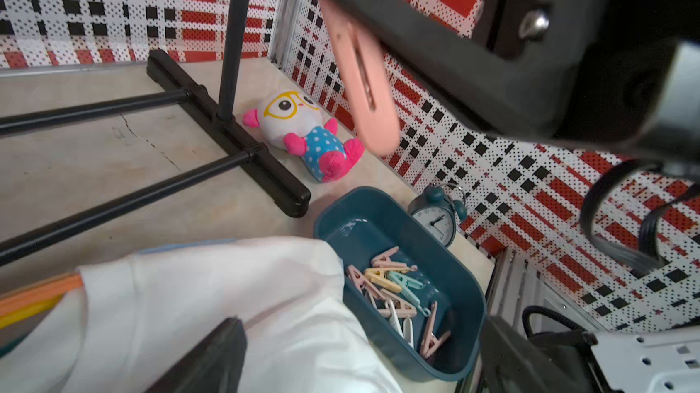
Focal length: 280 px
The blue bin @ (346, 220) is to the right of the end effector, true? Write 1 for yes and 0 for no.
0
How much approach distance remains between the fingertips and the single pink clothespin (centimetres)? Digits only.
2.9
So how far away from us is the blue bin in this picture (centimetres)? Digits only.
44.8
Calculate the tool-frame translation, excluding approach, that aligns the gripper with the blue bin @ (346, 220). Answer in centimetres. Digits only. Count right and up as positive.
[-2.3, -17.6]
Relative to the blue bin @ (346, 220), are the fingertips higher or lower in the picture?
lower
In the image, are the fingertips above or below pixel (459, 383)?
above
